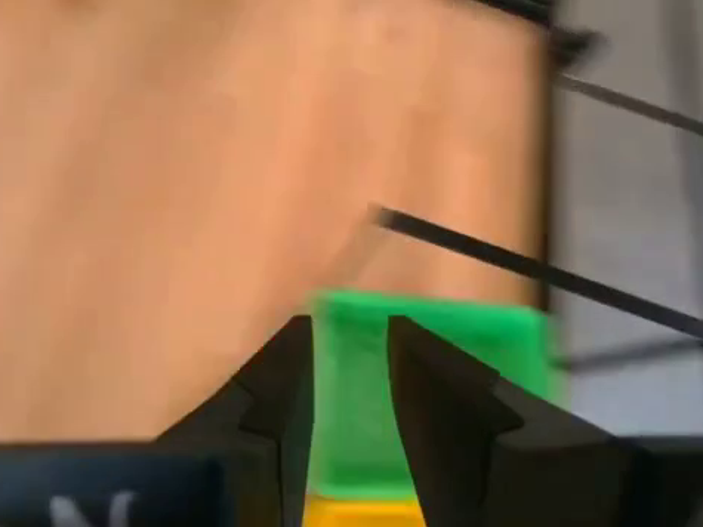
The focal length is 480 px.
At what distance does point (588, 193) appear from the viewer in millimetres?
1735

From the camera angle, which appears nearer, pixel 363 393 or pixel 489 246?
pixel 363 393

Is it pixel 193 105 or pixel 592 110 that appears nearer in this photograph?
pixel 193 105

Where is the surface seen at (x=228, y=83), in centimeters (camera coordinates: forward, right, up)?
(44.4, -11.7, 17.1)

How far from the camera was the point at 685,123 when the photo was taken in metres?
2.061

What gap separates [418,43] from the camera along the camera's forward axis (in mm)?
539

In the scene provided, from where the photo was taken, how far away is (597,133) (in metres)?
1.849

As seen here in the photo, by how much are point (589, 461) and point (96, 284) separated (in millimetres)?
371

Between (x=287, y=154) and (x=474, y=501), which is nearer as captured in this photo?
(x=474, y=501)

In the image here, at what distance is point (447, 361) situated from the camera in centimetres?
8.3

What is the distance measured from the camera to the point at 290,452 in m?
0.068

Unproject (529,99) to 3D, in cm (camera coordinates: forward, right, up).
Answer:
(56.7, 20.2, 18.8)

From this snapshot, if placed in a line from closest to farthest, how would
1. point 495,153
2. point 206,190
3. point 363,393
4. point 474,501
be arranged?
point 474,501, point 363,393, point 206,190, point 495,153

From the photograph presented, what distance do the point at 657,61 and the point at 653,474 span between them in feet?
8.449

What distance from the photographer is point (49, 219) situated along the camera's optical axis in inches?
13.77

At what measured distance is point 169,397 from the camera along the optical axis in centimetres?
33.9

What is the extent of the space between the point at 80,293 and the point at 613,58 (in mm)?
2269

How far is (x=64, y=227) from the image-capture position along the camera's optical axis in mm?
352

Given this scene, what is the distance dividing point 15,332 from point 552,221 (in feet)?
1.647

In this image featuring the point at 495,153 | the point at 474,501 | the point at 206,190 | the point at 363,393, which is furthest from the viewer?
the point at 495,153

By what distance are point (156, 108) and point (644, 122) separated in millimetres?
2074

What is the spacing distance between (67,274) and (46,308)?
0.029 meters

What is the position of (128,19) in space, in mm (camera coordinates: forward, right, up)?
(429, -211, 230)
